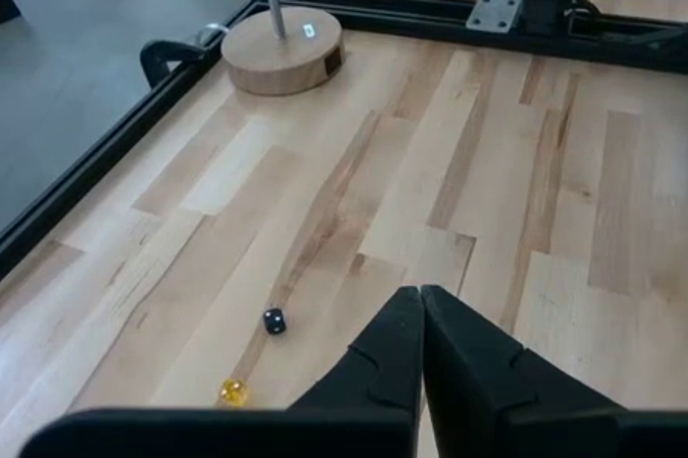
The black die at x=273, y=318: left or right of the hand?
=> Left
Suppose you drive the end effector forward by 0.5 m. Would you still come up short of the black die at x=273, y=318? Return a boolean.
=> False
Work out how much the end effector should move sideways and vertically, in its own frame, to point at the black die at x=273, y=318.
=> Left by 0.084 m; down by 0.134 m
